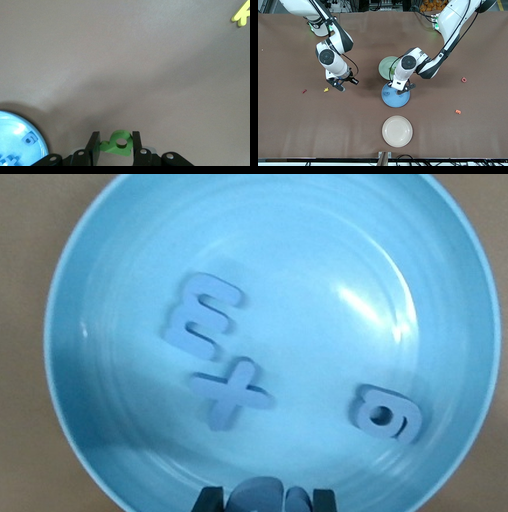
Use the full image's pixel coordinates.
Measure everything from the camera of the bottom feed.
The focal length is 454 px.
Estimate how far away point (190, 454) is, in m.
0.221
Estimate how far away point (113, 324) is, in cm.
20.0
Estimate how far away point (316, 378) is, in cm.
22.0
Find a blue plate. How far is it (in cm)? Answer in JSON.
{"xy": [269, 177], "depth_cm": 19.1}
